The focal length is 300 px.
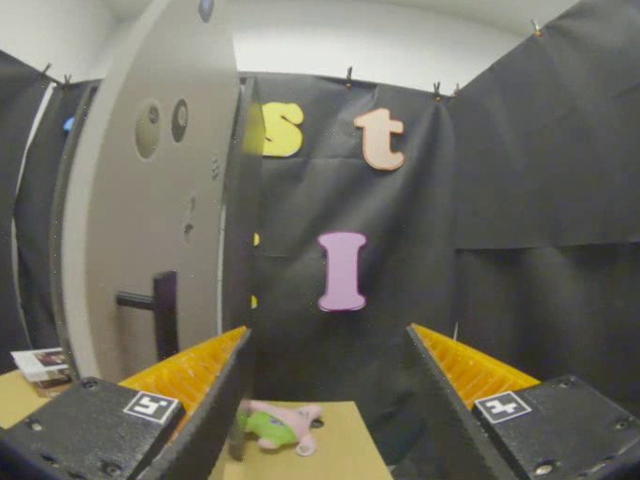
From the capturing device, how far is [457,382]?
98 mm

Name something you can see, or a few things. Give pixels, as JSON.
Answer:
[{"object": "pale cabinet door", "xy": [156, 191]}, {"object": "small printed box", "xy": [41, 363]}, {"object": "small pink-and-green plush toy", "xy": [277, 427]}]

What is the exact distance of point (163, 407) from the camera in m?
0.069

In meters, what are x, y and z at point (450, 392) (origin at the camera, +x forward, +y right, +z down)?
(0.089, 0.047, 0.066)

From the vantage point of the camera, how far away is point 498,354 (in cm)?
76.0

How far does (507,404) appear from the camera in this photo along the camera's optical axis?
0.215 feet

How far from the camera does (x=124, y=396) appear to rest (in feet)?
0.226

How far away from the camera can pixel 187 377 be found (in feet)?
0.330

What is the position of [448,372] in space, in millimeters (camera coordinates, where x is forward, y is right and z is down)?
(106, 53, 65)

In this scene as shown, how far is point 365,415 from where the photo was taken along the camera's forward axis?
3.040 feet

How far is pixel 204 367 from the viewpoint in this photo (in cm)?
11.3
